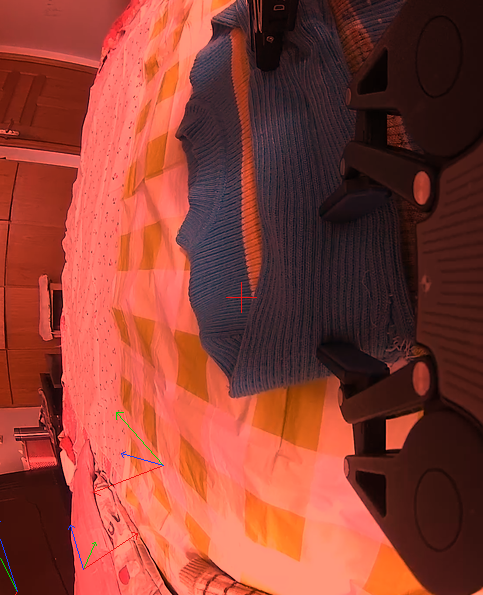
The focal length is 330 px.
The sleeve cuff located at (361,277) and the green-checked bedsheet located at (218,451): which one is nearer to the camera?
the sleeve cuff
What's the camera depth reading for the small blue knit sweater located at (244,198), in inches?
8.9 inches
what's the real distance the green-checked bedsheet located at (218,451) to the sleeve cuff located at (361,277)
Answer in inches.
7.4 inches
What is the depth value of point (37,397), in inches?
75.1 inches
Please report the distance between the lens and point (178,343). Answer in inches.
12.0 inches
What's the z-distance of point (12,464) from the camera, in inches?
47.6 inches
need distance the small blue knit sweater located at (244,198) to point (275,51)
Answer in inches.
4.3 inches
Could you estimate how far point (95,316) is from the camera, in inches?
25.1 inches
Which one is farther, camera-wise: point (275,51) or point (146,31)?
point (146,31)
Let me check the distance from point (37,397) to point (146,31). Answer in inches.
90.0 inches
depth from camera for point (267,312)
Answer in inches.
7.1 inches
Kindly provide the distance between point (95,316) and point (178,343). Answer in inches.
16.4 inches
